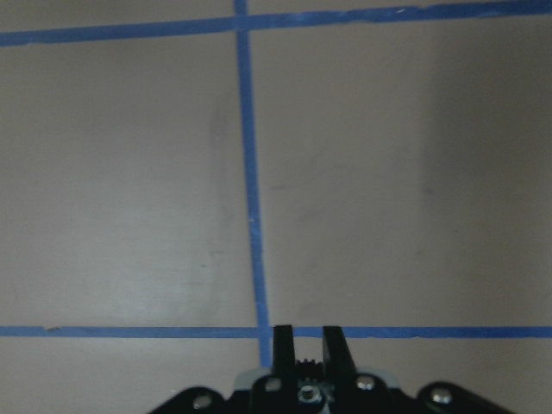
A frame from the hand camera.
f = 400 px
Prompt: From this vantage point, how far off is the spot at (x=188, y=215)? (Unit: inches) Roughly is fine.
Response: 12 inches.

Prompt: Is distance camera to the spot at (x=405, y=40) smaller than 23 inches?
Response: Yep.

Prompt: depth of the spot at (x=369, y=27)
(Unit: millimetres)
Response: 278 millimetres.

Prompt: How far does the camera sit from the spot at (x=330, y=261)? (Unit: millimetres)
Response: 315 millimetres.

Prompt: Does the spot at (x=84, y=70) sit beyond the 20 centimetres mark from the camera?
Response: Yep.

